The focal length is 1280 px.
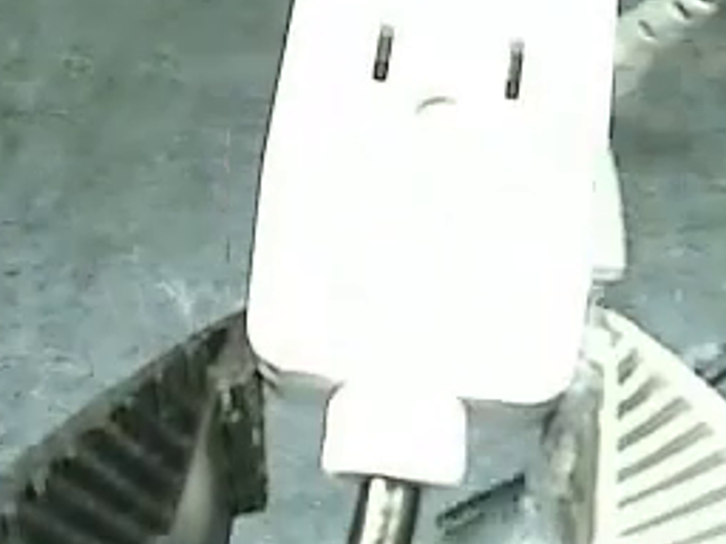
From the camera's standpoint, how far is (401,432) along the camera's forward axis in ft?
0.374

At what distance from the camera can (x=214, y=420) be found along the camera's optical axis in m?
0.116

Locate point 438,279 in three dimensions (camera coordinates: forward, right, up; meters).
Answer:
(0.116, 0.007, -0.001)

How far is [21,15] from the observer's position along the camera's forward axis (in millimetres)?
281

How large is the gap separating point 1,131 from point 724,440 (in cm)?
21.0

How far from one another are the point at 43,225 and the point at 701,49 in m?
0.152

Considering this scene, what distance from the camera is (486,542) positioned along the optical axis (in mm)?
276

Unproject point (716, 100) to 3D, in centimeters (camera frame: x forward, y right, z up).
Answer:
(28.5, 7.9, 3.9)

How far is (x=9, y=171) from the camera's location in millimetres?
279

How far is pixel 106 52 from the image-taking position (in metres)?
0.281

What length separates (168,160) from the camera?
0.280 m

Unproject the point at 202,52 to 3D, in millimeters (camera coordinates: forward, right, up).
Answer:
(282, -36, 49)

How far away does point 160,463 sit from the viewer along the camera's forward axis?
109 mm

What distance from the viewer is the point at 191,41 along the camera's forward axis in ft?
0.925

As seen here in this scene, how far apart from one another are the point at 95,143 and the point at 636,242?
0.122 metres

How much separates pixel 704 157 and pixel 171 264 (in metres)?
0.121
